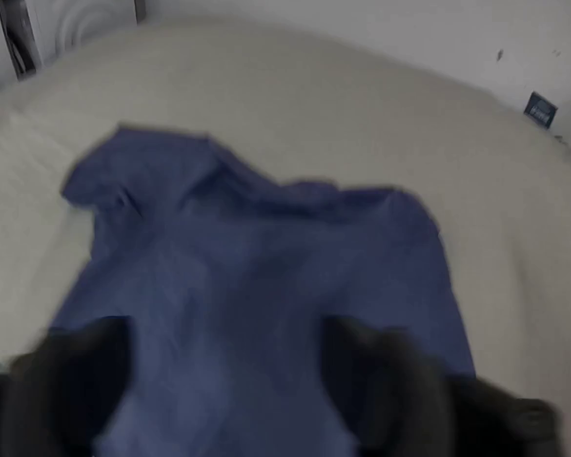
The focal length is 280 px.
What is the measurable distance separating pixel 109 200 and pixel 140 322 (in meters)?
0.136

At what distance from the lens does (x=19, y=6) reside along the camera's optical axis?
0.368m

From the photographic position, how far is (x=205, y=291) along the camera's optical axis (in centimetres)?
23.0

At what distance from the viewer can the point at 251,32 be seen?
751 mm

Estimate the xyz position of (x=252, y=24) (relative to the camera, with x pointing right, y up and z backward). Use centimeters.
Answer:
(-9.6, 79.6, -88.0)

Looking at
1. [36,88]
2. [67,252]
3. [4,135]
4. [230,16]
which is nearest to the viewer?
[67,252]

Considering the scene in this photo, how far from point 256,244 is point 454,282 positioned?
233mm

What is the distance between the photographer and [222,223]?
0.271m

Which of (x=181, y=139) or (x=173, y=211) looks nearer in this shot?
(x=173, y=211)

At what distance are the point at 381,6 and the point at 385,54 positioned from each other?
0.197 m

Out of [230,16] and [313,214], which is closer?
[313,214]

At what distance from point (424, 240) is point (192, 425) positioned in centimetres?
29.8

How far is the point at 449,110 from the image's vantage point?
1.928ft

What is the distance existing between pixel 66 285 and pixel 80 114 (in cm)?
33.5

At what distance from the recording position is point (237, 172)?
300 millimetres

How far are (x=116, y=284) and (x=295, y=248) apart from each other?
0.561 feet

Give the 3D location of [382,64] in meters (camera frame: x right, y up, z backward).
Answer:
(0.326, 0.491, -0.736)

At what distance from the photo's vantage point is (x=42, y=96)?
388 millimetres

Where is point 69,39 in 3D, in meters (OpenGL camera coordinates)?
(-0.747, 0.673, -0.607)

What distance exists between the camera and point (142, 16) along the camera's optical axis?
3.204 feet

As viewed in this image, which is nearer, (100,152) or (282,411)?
(282,411)

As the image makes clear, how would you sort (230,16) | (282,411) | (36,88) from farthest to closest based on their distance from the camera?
(230,16)
(36,88)
(282,411)

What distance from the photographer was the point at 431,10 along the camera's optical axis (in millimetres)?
734
